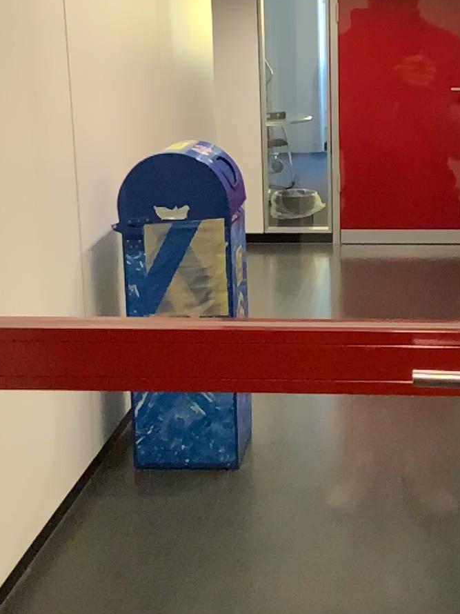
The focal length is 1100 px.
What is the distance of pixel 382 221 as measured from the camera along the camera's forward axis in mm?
3174

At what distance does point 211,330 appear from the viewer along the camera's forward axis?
1.52 meters

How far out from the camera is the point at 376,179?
3192 millimetres

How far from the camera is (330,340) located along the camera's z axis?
58.5 inches

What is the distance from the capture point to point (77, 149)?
142 inches

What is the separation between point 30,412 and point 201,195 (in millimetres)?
904

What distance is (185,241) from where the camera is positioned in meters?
3.66

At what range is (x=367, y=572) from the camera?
308 centimetres

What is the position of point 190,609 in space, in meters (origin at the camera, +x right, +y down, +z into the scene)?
(-0.10, 0.79, 2.93)

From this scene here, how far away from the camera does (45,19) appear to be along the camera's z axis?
324 cm

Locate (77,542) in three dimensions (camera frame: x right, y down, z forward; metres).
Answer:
(-0.45, 0.70, 3.34)

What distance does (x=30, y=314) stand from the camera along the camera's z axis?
3.07 metres

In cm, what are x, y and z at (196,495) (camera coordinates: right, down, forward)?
(-11, 61, 364)
